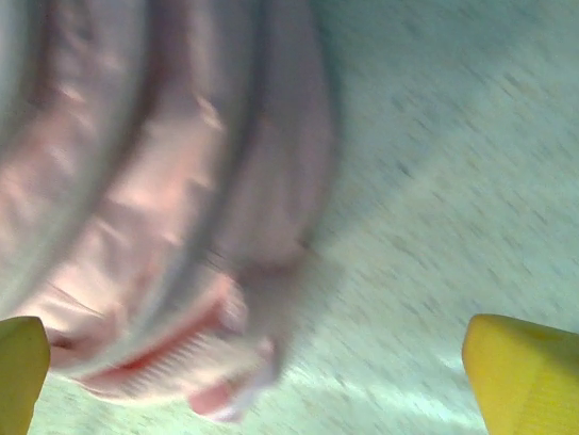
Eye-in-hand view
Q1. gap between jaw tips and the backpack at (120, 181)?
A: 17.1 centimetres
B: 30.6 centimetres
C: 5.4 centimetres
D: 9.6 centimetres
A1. D

